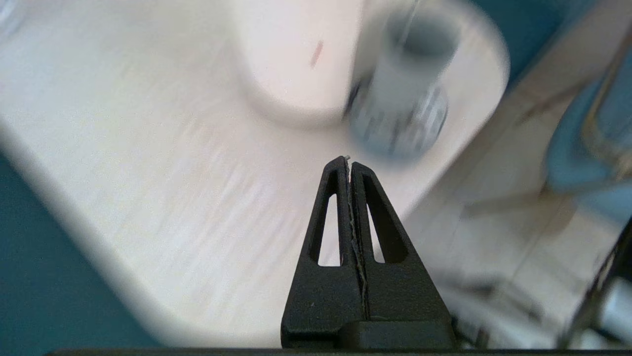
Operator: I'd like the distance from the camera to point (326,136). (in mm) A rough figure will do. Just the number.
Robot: 463
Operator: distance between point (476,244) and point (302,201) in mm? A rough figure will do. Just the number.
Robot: 959
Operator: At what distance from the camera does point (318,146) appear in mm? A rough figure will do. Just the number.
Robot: 456
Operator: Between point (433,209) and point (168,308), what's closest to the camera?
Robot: point (168,308)
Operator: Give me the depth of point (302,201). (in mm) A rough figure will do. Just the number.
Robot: 425
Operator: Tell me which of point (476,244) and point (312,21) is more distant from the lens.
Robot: point (476,244)
